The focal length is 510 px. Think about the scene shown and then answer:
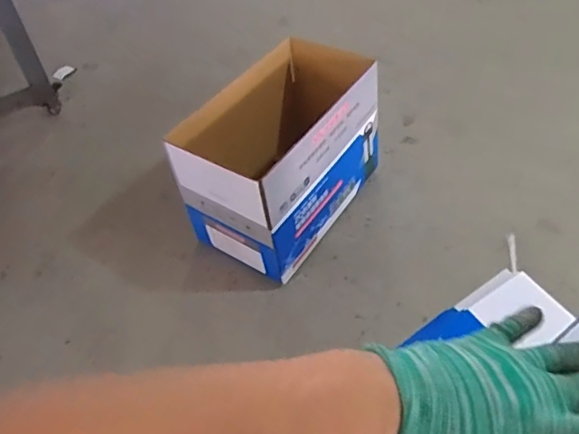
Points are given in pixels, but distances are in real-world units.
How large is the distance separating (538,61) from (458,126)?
33.5 centimetres

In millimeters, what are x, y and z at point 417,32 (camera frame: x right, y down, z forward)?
(391, -565, 1529)

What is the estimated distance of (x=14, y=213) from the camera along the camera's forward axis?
1.205m

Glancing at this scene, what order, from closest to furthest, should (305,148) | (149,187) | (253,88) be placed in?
1. (305,148)
2. (253,88)
3. (149,187)

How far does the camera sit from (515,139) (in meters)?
1.214

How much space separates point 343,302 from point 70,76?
3.435ft

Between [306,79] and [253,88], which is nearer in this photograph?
[253,88]

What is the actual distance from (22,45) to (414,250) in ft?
3.353

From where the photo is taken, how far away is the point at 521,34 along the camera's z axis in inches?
55.16

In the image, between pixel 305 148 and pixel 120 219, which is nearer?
pixel 305 148

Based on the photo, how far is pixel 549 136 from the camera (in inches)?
48.02

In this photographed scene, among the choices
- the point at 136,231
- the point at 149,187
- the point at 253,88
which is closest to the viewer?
the point at 253,88

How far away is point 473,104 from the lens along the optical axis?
1272mm

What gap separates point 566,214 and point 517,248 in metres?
0.164

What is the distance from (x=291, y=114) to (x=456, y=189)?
1.350 ft

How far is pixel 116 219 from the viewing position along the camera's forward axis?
115.9 centimetres

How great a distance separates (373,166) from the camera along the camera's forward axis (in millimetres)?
1152

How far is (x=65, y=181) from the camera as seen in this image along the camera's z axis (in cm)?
128.3

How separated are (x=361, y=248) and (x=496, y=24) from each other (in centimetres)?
83.9

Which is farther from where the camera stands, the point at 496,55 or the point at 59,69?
the point at 59,69

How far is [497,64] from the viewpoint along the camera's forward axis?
132.3 centimetres

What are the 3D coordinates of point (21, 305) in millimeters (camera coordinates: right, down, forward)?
(-514, 168, 1005)

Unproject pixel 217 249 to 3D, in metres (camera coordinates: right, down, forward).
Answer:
(-0.150, 0.067, 1.076)
